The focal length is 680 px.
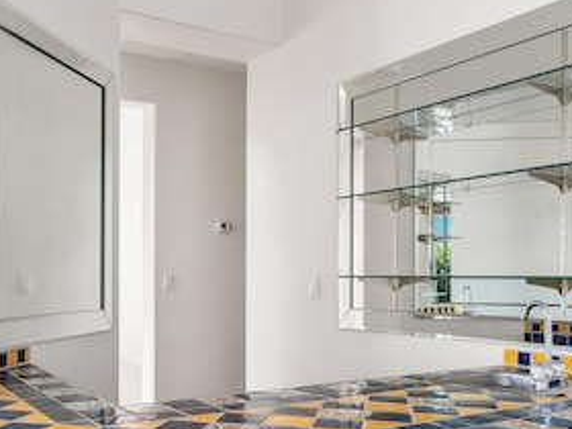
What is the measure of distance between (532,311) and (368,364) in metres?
0.87

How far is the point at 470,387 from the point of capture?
2028 millimetres

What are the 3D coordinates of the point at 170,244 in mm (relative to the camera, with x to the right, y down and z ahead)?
(-817, 212, 4704)

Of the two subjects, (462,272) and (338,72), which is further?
(338,72)

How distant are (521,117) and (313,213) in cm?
115

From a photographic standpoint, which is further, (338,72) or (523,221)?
(338,72)

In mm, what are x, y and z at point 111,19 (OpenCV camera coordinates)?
(-766, -842, 2982)

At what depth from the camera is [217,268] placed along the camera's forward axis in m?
4.91

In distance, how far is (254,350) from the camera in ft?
12.3

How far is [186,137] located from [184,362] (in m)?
1.59

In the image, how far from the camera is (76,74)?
8.79ft

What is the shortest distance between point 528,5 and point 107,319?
79.8 inches

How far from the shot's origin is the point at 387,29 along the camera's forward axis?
314 cm

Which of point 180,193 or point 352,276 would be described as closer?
point 352,276

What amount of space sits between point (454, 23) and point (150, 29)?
1.44m

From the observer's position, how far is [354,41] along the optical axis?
3292 mm

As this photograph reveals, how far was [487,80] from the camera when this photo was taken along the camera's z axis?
2.73m

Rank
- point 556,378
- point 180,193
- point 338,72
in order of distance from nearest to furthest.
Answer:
point 556,378 → point 338,72 → point 180,193

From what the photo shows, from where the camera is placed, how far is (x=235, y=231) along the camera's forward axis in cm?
503

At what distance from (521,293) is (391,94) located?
107cm

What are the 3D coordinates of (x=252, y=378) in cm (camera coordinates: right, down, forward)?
(-19, 93, 375)

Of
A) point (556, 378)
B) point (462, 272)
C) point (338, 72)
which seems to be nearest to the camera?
point (556, 378)

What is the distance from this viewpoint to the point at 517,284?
8.45 feet
